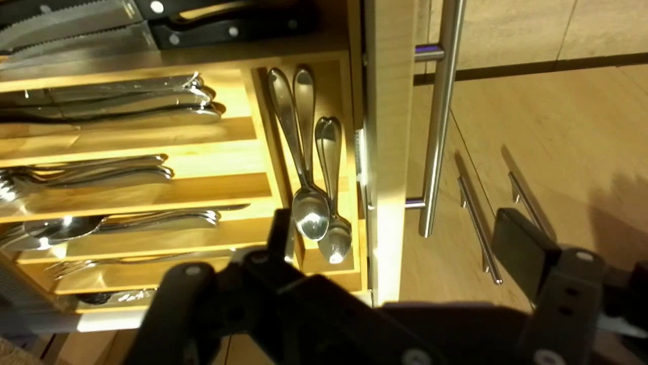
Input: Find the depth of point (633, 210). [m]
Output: 0.590 m
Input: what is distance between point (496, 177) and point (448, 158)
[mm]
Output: 94 mm
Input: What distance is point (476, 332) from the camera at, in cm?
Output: 8.7 cm
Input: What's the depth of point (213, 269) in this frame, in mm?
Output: 107 mm
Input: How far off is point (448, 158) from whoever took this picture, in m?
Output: 0.726 m
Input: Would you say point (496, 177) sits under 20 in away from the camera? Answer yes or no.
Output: no
